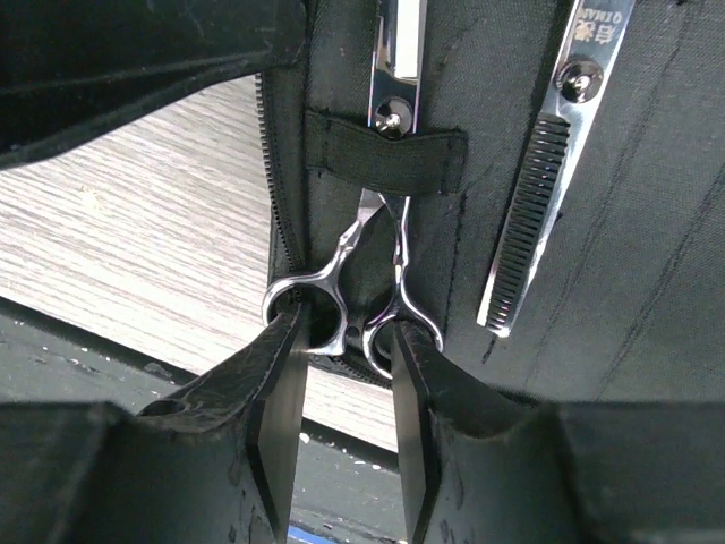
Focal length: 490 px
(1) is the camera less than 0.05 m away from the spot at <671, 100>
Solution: No.
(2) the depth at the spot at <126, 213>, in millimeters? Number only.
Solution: 151
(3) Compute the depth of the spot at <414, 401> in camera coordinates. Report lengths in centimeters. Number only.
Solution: 9.2
